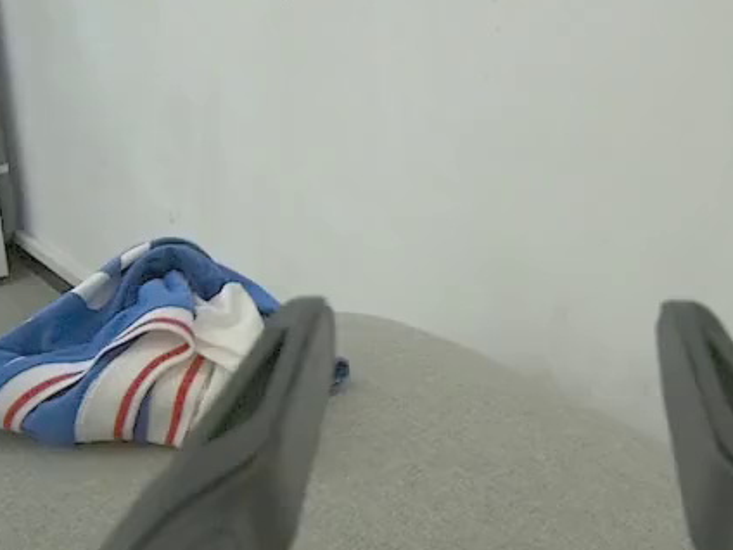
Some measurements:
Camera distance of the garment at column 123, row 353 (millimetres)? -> 456 mm
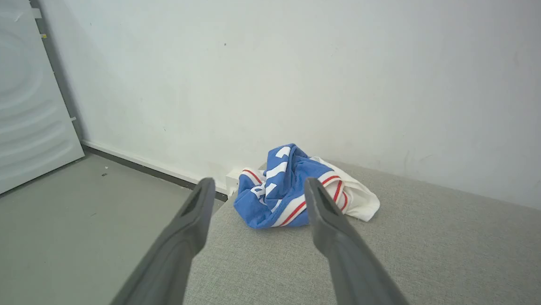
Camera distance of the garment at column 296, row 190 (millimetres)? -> 333 mm
